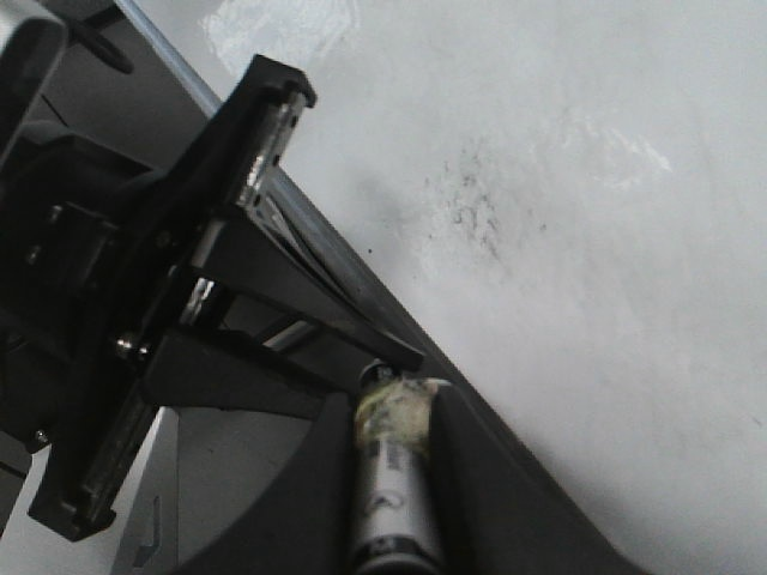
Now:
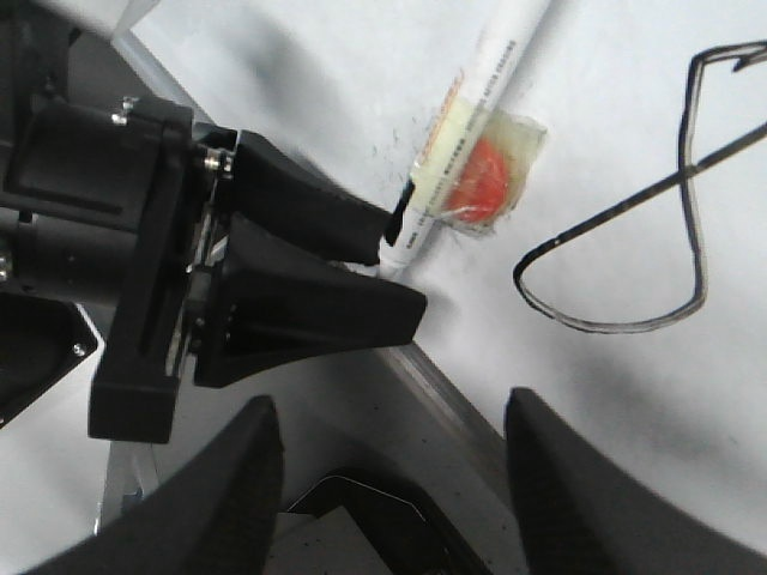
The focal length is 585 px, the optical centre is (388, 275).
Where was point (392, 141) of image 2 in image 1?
[441, 171]
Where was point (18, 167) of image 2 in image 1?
moved
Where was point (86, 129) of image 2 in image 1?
moved
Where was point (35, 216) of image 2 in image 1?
moved
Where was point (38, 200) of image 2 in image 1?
moved
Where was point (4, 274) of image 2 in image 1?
moved
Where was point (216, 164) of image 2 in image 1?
moved
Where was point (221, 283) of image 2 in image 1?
moved
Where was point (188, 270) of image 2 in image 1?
moved
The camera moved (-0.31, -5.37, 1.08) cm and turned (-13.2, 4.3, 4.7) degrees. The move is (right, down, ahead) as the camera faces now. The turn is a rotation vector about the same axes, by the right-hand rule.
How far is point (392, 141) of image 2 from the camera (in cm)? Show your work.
Same point in image 1: (441, 171)
Lens distortion: small
With the camera's turn undone = (441, 171) rotated by (13.2, -4.3, -4.7) degrees = (384, 21)
Disparity in y = 21 - 141 = -120 px
Pixels from centre = 21 - 275 = -254 px
Depth = (focal length * move down - pixels from centre * move ahead) / disparity = (585 * (-5.37) - (-254) * 1.08) / (-120) = (-3141.45 - (-274.32)) / (-120) = -2867.13 / (-120) = 23.9 cm
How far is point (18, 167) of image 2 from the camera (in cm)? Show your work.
Same point in image 1: it moved, so can't triangulate
Estimated depth ~ 16.3 cm
